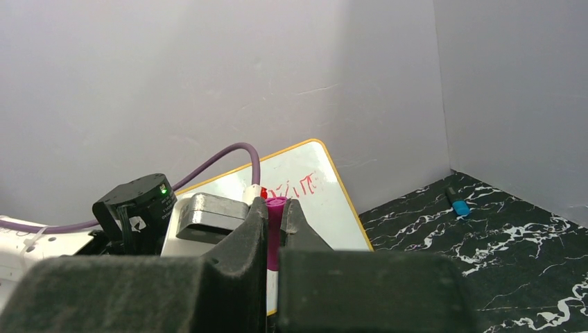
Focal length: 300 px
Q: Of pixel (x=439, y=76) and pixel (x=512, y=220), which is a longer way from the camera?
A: Pixel (x=439, y=76)
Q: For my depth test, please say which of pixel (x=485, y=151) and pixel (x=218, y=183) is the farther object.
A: Pixel (x=485, y=151)
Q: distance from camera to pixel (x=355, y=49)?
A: Approx. 66.0cm
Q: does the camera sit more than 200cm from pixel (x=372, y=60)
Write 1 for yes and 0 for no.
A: 0
